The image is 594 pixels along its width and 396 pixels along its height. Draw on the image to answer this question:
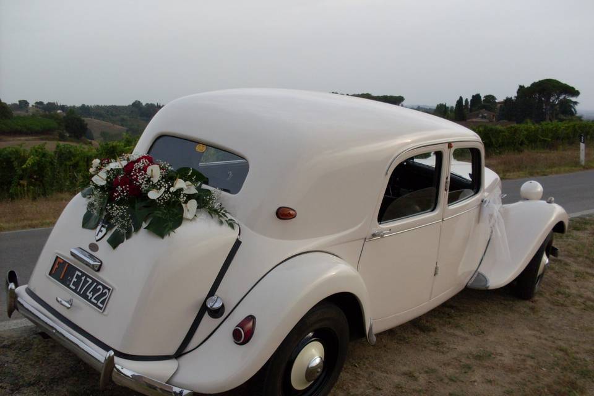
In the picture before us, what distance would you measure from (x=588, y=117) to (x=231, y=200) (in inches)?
1210

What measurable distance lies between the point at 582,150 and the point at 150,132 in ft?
57.4

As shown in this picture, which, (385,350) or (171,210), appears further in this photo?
(385,350)

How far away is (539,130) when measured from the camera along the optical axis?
24.5 m

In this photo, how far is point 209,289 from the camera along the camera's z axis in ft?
9.39

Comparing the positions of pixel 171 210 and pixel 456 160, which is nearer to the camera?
pixel 171 210

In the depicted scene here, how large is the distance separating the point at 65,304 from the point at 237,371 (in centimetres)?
110

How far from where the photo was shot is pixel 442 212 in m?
3.95

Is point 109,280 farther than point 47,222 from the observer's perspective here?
No

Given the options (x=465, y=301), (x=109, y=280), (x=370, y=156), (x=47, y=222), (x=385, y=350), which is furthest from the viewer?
(x=47, y=222)

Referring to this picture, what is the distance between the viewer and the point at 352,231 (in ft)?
10.9

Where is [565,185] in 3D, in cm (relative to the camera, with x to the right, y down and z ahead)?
(685, -32, 1312)

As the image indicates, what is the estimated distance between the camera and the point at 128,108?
1404 cm

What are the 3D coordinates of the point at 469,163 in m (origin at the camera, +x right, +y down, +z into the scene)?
(1.55, -0.31, 4.62)

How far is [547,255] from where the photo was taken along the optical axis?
548 cm

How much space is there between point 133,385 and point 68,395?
33.2 inches

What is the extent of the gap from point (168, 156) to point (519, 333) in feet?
10.9

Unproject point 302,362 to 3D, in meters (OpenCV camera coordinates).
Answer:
(0.03, 0.96, 2.99)

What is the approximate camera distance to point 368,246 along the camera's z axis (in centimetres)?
340

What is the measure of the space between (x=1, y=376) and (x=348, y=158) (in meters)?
2.61

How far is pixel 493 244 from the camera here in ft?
15.6

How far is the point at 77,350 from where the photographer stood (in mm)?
2742

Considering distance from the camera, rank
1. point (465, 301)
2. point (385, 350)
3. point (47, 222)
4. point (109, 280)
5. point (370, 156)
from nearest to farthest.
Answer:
point (109, 280), point (370, 156), point (385, 350), point (465, 301), point (47, 222)
